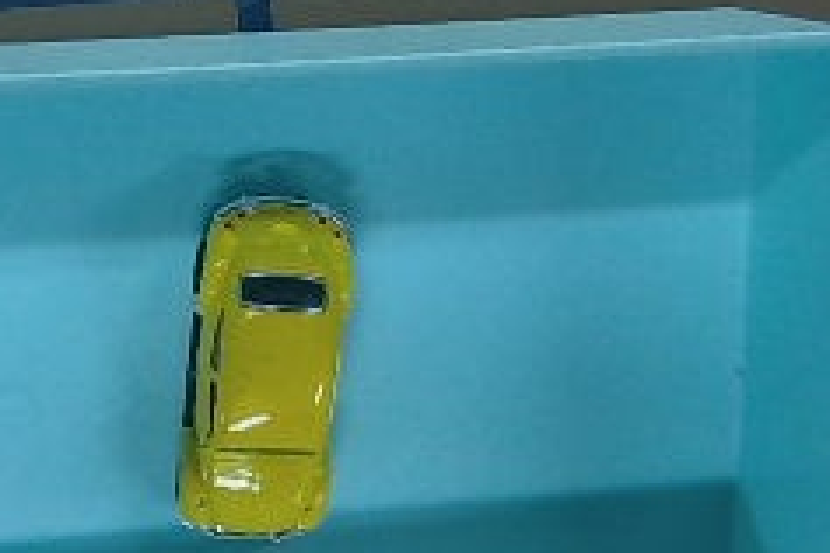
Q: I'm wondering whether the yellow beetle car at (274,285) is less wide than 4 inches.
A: yes
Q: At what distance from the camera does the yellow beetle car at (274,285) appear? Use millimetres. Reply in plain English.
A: The yellow beetle car at (274,285) sits 473 millimetres from the camera.
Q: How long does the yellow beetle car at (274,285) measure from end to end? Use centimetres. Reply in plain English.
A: The physical length of the yellow beetle car at (274,285) comes to roughly 10.8 centimetres.
